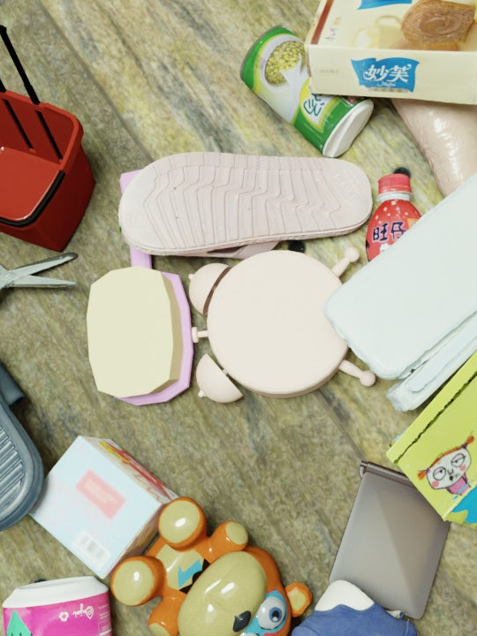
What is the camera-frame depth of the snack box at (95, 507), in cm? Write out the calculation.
Opposite edges: (50, 469), (144, 550)
Actual size parallel to the image plane ≈ 10.7 cm
Apparent size = √((144 − 50)² + (550 − 469)²) = 124 px
Focal length ≈ 810 px
Depth = focal length × actual size ÷ apparent size = 810 × 10.7 ÷ 124 = 69.9 cm
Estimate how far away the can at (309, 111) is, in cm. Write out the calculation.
Opposite edges: (251, 45), (356, 137)
Actual size parallel to the image plane ≈ 13.4 cm
Apparent size = √((356 − 251)² + (137 − 45)²) = 140 px
Depth = focal length × actual size ÷ apparent size = 810 × 13.4 ÷ 140 = 77.5 cm
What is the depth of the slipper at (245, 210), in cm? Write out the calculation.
Opposite edges: (118, 204), (372, 204)
Actual size parallel to the image plane ≈ 23.9 cm
Apparent size = 372 − 118 = 254 px
Depth = focal length × actual size ÷ apparent size = 810 × 23.9 ÷ 254 = 76.2 cm
